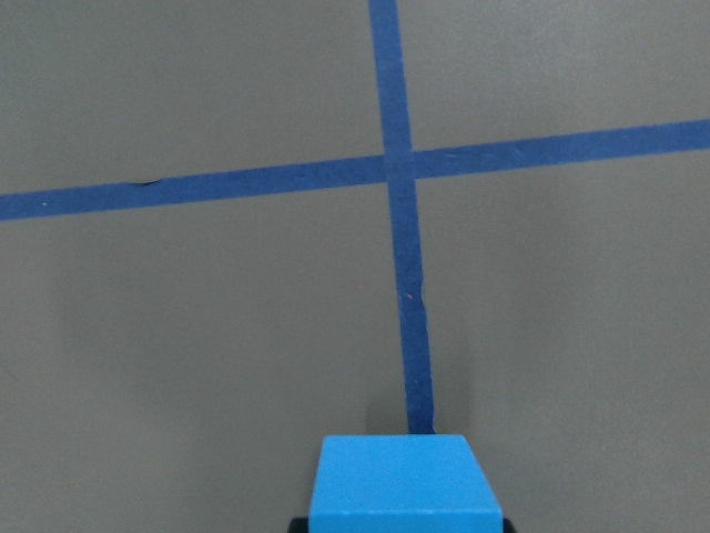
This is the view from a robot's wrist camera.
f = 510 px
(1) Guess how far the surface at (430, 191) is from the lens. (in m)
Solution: Roughly 0.182 meters
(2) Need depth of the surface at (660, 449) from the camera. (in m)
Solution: Roughly 0.177 meters
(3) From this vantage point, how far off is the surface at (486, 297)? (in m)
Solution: Roughly 0.181 meters
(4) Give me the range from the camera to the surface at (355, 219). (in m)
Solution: Roughly 0.185 meters
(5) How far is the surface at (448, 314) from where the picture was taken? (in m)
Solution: Roughly 0.183 meters
